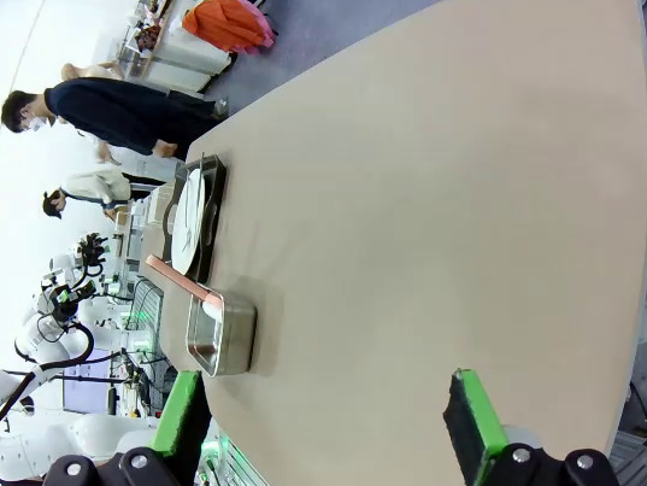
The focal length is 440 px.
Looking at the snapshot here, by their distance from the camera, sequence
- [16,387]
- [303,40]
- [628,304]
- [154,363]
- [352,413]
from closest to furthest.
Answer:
[628,304] → [352,413] → [16,387] → [154,363] → [303,40]

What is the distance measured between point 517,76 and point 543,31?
4.5 centimetres

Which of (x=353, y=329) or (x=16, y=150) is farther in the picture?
(x=16, y=150)

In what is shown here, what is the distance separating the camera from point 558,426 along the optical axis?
23.6 cm

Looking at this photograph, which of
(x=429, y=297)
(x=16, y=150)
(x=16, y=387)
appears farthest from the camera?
(x=16, y=150)

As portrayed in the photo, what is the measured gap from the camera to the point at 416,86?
41.5cm

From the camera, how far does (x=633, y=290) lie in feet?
0.70

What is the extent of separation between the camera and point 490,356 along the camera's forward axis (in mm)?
295

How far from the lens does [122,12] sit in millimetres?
4387

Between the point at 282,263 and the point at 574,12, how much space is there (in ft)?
1.51

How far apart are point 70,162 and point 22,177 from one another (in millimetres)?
589

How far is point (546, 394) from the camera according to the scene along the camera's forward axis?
0.818ft

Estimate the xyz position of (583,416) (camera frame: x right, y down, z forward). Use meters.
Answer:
(0.162, 0.107, 0.223)

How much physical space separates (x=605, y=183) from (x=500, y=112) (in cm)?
11.2

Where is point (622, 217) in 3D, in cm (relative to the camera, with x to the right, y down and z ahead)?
(18.4, -1.8, 22.6)

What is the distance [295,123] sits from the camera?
2.086 feet

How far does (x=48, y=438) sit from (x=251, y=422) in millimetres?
620

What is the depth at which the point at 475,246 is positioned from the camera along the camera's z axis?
1.070 ft

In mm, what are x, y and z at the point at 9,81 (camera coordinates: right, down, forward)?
(-3490, -1831, 3712)

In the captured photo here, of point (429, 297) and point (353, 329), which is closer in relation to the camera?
point (429, 297)

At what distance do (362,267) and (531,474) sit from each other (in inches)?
14.34

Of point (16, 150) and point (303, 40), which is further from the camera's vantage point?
point (16, 150)

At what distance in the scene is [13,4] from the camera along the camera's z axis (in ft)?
11.77
